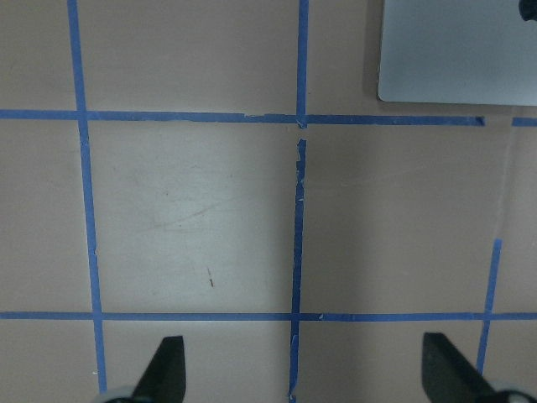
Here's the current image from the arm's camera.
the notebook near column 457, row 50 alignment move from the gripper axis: Right: 0.185 metres, up: 0.190 metres.
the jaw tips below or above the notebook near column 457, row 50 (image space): Below.
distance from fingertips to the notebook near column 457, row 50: 0.386 metres.
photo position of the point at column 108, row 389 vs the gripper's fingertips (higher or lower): Lower.
